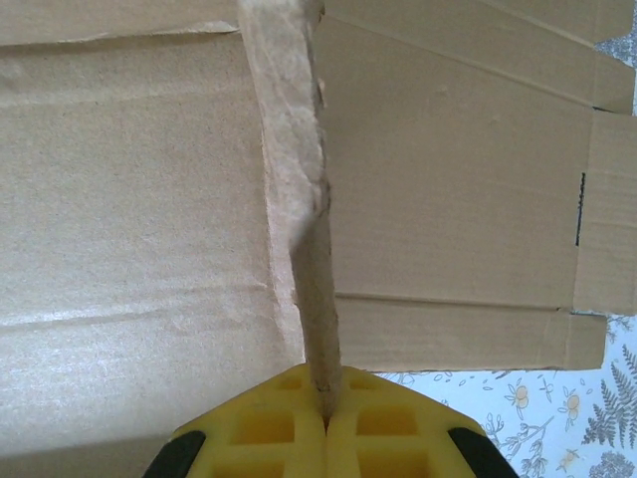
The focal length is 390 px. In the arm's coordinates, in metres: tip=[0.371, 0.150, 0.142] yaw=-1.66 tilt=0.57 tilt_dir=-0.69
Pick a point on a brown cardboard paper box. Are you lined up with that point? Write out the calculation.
Brown cardboard paper box: at (485, 208)
Where the gripper would land: (246, 311)
Error right in the image ≈ 0.166 m
Error up in the image ≈ 0.059 m
Image right, in the arm's axes = (cos(yaw), sin(yaw)) = (cos(-1.66), sin(-1.66)) = (-0.089, -0.996)
Image up, in the arm's axes = (-sin(yaw), cos(yaw)) = (0.996, -0.089)
Move = error right × image right + error up × image up = 0.166 × (-0.089, -0.996) + 0.059 × (0.996, -0.089) = (0.044, -0.171) m
Target = tip + move = (0.371, 0.150) + (0.044, -0.171) = (0.415, -0.021) m
Length of the move = √(0.044² + (-0.171)²) = 0.177 m
Lined up (within 0.02 m)? 0.177 ≥ 0.02, so no
